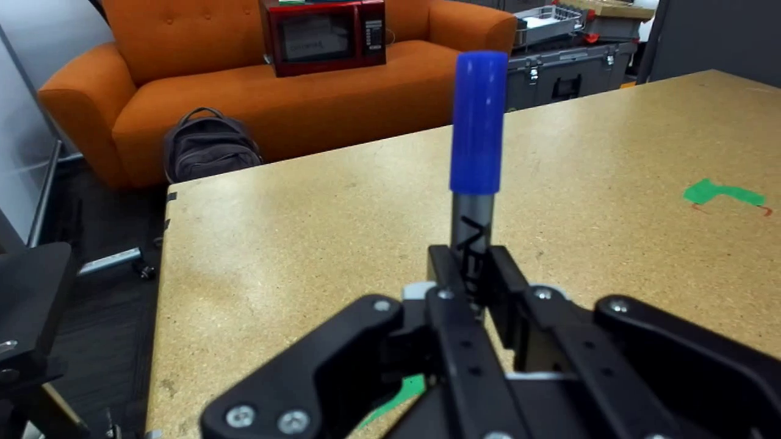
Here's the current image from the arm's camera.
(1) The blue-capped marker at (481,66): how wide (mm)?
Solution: Approximately 16 millimetres.
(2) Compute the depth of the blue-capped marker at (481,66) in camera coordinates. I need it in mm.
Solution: 139 millimetres, roughly.
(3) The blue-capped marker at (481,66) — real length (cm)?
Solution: Looks like 7.7 centimetres.
